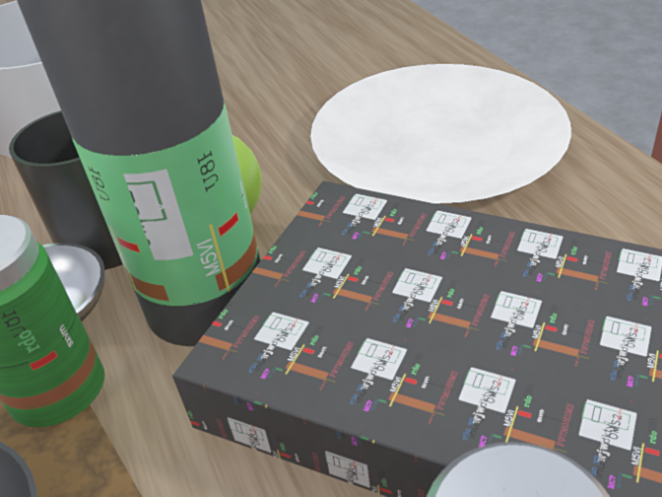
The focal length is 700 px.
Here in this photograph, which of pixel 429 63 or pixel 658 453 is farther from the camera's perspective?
pixel 429 63

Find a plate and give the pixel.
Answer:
(441, 132)

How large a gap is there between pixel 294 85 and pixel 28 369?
1.444ft

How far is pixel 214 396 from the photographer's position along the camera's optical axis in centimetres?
39.5

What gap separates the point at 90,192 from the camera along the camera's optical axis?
51.0 centimetres

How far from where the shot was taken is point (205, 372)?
1.308 feet

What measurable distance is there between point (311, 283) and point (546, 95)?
0.338m

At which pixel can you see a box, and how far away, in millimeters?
(451, 346), 393 millimeters

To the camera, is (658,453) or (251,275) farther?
(251,275)

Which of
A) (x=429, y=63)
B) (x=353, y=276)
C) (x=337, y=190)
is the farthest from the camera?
(x=429, y=63)

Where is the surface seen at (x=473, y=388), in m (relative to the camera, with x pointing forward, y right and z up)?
(0.370, 0.076, -0.074)

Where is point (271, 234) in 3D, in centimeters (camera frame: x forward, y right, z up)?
(56.6, -4.8, 1.1)

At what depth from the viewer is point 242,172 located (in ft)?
1.756

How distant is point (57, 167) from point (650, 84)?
1.886 metres

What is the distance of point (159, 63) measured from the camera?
0.356 meters

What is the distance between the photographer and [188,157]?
394 mm

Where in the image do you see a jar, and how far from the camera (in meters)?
[15,319], 0.384 meters

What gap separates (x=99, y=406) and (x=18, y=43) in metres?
0.475

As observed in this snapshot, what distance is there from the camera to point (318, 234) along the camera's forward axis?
47.9cm

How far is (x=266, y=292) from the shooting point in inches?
17.40
